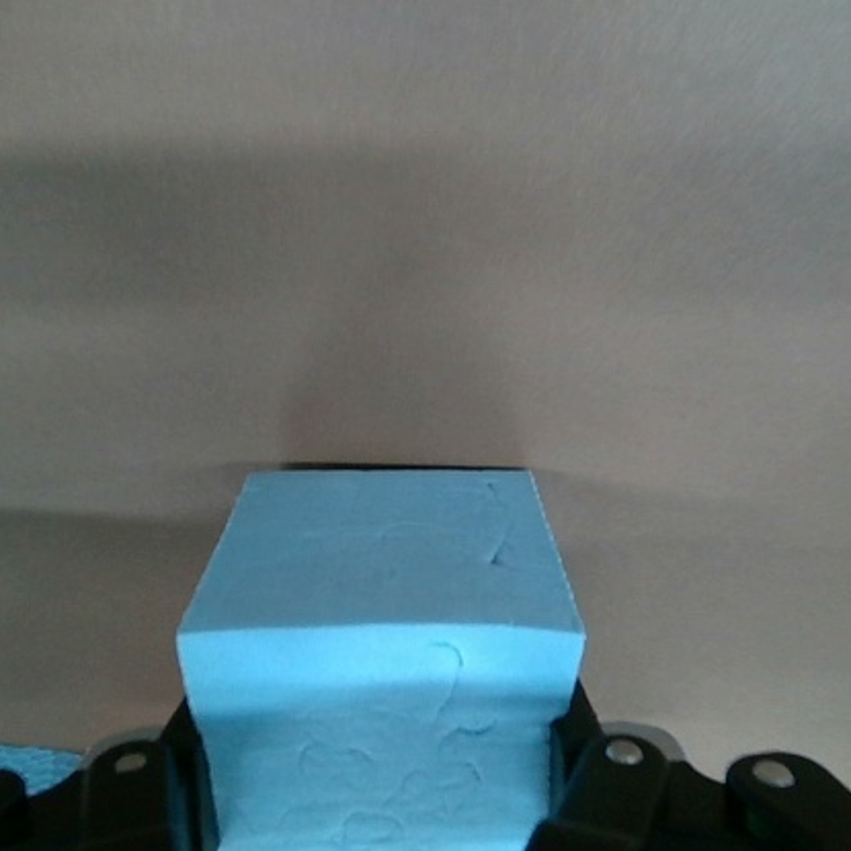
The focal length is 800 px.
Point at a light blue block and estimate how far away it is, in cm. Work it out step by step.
Pixel: (382, 632)
Edge pixels: (183, 673), (577, 673)
Apparent size = 577 − 183 = 394 px
True size ≈ 5.9 cm
Depth = focal length × true size / apparent size = 800 × 5.9 / 394 = 12.0 cm
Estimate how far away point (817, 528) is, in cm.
17.5
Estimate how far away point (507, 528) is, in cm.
14.8
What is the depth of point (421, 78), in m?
0.147
